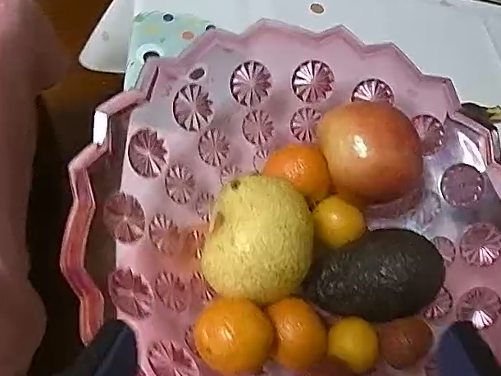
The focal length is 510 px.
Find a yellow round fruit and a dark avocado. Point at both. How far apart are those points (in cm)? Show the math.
Yellow round fruit: pixel (257, 236), depth ≈ 25.7 cm
Dark avocado: pixel (375, 274), depth ≈ 27.5 cm
Offset across the image ≈ 6.8 cm
Depth offset = 27.5 - 25.7 = 1.8 cm
Distance = √(offset across the image² + depth offset²) = √(6.8² + 1.8²) = 7.0 cm
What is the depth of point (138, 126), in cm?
28.6
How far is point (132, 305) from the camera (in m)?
0.250
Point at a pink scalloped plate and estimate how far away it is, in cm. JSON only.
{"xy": [153, 167], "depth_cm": 29.5}
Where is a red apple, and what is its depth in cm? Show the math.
Location: (371, 152)
Edge pixels: (353, 101), (391, 201)
Size in the image = √((391 - 353)² + (201 - 101)²) = 107 px
Actual size ≈ 6.4 cm
Distance from the camera = focal length · actual size / size in the image = 510 · 6.4 / 107 = 30.5 cm
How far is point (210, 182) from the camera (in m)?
0.326
